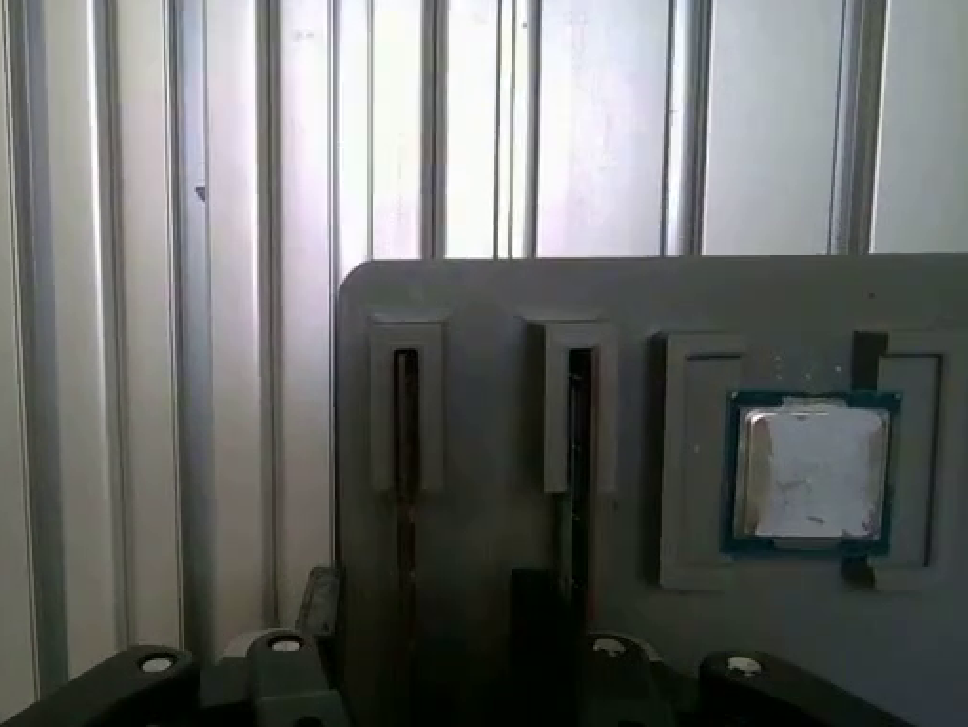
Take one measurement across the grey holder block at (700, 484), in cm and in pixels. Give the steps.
True size ≈ 5.8 cm
Endpoints: (699, 591), (703, 334)
Size in the image = sqrt((703 - 699)^2 + (591 - 334)^2) = 257 px
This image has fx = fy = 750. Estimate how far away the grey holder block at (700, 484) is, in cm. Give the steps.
Distance = focal length * true size / size in the image = 750 * 5.8 / 257 = 16.9 cm
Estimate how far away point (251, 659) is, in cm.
11.1
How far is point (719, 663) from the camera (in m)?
0.11
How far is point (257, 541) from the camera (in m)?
0.19
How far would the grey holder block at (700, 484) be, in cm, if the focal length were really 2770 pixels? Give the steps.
Distance = focal length * true size / size in the image = 2770 * 5.8 / 257 = 62.5 cm
